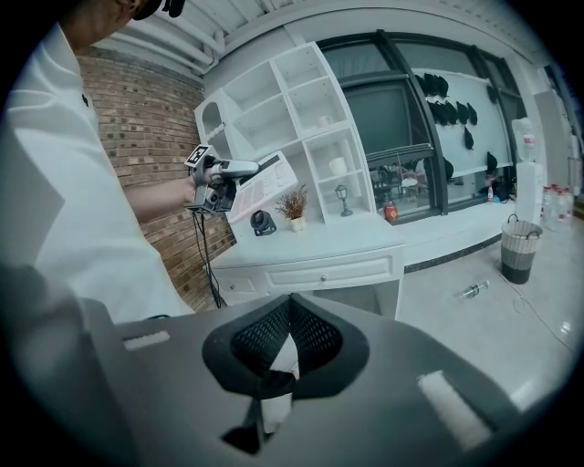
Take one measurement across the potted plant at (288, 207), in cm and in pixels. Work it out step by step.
True size ≈ 18.5 cm
Endpoints: (276, 207), (305, 208)
Size in the image = √((305 − 276)² + (208 − 207)²) = 29 px
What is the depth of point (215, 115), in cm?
78.6
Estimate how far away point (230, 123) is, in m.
0.746
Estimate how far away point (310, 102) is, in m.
0.748
